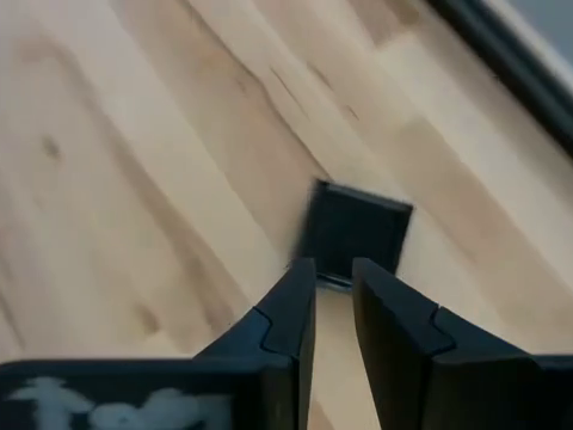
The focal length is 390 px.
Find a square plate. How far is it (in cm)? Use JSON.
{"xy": [357, 231], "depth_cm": 23.5}
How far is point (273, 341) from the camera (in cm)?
6.2
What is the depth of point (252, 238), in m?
0.252
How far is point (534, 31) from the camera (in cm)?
25.7
